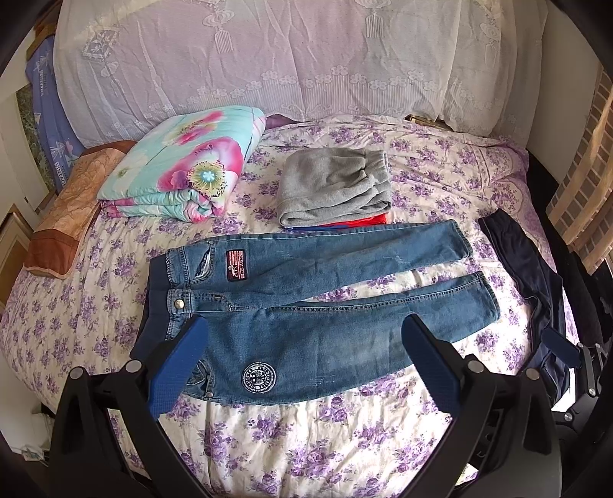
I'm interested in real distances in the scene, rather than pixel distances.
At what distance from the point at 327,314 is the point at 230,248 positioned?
214 millimetres

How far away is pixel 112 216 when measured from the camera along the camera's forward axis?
1.679 feet

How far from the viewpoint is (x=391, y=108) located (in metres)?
0.60

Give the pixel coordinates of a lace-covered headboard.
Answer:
(287, 58)

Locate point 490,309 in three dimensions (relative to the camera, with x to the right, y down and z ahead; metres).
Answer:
(0.376, 0.116, 0.357)

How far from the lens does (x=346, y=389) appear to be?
30.1 cm

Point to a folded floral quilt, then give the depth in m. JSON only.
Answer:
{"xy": [184, 161], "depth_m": 0.475}

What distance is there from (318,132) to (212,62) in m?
0.42

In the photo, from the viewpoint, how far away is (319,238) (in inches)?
18.34

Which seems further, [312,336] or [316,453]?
[312,336]

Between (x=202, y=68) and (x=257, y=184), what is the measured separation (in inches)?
17.97

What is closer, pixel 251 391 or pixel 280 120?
pixel 251 391

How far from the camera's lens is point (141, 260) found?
0.43 m

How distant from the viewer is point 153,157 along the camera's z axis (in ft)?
1.68

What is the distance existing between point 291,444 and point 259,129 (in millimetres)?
779

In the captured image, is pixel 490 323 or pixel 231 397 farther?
pixel 490 323

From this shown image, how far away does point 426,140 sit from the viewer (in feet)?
1.97

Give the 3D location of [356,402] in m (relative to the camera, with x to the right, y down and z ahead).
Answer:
(0.076, 0.224, 0.295)

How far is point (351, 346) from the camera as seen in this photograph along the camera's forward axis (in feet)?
1.12
